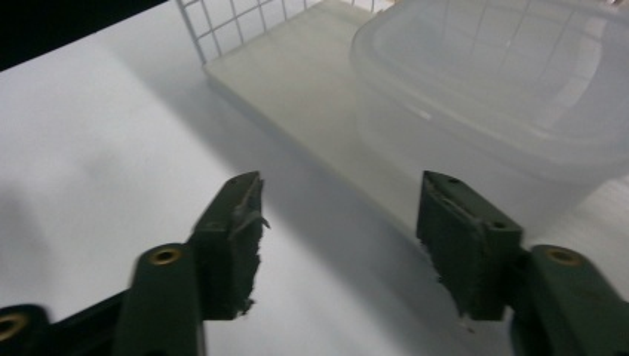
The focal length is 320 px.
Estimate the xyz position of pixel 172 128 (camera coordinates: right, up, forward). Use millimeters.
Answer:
(-109, 38, 249)

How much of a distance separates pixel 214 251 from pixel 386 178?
0.13 meters

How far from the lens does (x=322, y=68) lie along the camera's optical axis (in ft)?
0.82

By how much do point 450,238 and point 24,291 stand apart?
0.747 feet

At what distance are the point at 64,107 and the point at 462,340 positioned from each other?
13.36 inches

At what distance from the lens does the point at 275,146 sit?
0.23m

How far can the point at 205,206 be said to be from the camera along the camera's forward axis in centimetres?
20.4

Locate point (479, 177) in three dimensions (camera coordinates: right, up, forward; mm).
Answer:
(94, 0, 181)

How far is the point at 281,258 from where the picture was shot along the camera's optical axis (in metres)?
0.18

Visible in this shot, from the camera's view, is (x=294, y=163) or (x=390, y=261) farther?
(x=294, y=163)

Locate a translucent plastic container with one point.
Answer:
(505, 95)

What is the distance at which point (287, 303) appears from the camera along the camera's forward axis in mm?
166

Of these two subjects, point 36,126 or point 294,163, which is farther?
point 36,126

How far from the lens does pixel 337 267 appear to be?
0.17 m

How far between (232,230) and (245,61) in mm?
227

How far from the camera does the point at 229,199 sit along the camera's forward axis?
85mm

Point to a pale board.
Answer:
(297, 89)

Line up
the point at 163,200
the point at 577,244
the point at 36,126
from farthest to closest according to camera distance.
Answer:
the point at 36,126
the point at 163,200
the point at 577,244

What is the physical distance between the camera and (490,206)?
0.08 m
